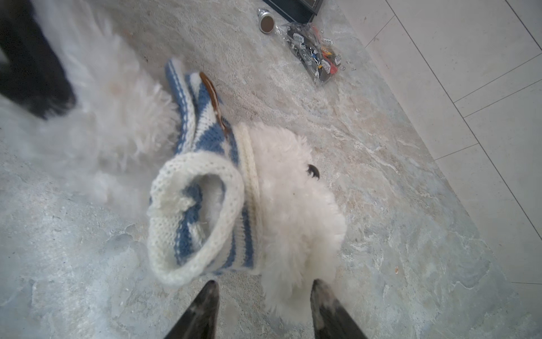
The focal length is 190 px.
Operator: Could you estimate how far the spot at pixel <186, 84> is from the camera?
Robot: 0.100 metres.
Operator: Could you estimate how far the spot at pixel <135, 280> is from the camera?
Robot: 0.177 metres.
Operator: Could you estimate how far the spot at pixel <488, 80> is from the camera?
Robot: 0.379 metres.
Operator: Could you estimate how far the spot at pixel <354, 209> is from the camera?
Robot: 0.309 metres.
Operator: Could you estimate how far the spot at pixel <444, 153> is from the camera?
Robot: 0.465 metres.
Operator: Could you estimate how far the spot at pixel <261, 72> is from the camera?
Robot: 0.321 metres.
